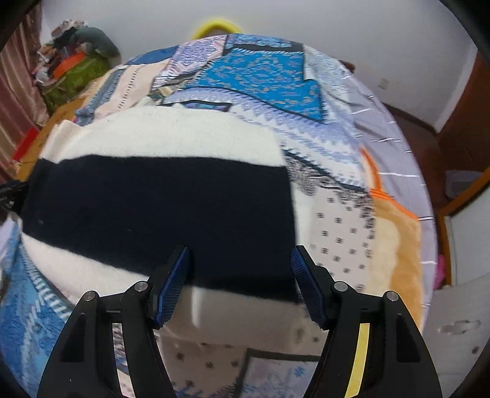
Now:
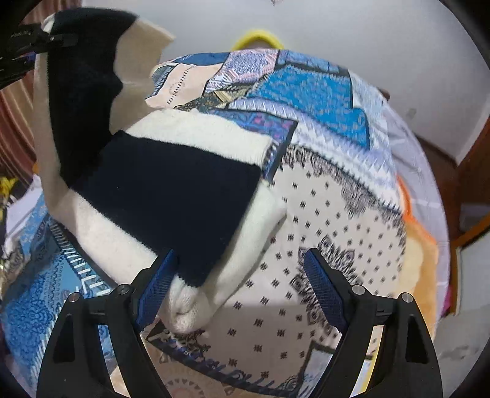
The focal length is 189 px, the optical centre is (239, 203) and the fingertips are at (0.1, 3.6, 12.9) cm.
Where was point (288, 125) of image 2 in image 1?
[221, 109]
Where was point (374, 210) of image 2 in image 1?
[328, 191]
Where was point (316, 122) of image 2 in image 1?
[256, 102]
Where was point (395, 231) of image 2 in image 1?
[360, 212]
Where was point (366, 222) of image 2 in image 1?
[317, 206]
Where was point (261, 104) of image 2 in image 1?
[195, 93]
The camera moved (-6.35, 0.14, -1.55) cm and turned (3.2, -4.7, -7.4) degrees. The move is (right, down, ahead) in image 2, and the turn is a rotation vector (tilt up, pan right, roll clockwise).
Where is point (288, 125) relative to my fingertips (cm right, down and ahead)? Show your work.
Same point in image 1: (221, 109)
Lens distortion: too large to triangulate
Depth by eye ~ 25.9 cm
Right of the camera ~ 7.4 cm
Down from the camera ~ -11.7 cm
From the fingertips = (right, down, depth) - fingertips = (7.4, -11.7, 25.9) - (0.1, 3.6, 12.9) = (7.3, -15.3, 13.0) cm
Is that point where the fingertips would close? no
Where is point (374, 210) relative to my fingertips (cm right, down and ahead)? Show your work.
Same point in image 1: (328, 191)
Lens distortion: too large to triangulate
Depth by eye ~ 21.1 cm
Right of the camera ~ 18.6 cm
Down from the camera ~ 1.0 cm
From the fingertips = (right, down, depth) - fingertips = (18.6, 1.0, 21.1) - (0.1, 3.6, 12.9) = (18.5, -2.6, 8.2) cm
Is that point where the fingertips would close? no
